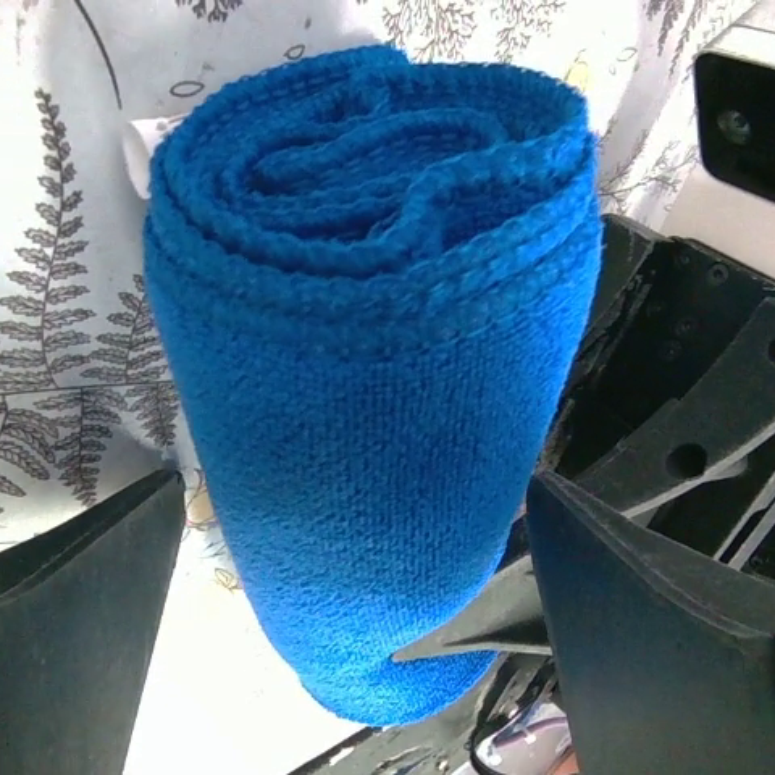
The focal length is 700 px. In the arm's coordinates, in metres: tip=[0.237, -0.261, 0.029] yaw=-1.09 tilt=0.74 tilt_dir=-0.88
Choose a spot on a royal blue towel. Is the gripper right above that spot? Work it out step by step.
Royal blue towel: pixel (364, 420)
Spot straight below the gripper: (352, 485)
Error right in the image ≈ -0.016 m
Error up in the image ≈ 0.045 m
Image right, in the arm's axes = (cos(yaw), sin(yaw)) = (cos(-1.09), sin(-1.09)) = (0.462, -0.887)
Image up, in the arm's axes = (-sin(yaw), cos(yaw)) = (0.887, 0.462)
Move = error right × image right + error up × image up = -0.016 × (0.462, -0.887) + 0.045 × (0.887, 0.462) = (0.033, 0.035) m
Target = tip + move = (0.237, -0.261) + (0.033, 0.035) = (0.270, -0.226) m
Length of the move = √(0.033² + 0.035²) = 0.048 m
Lined up (within 0.02 m)? 0.048 ≥ 0.02, so no
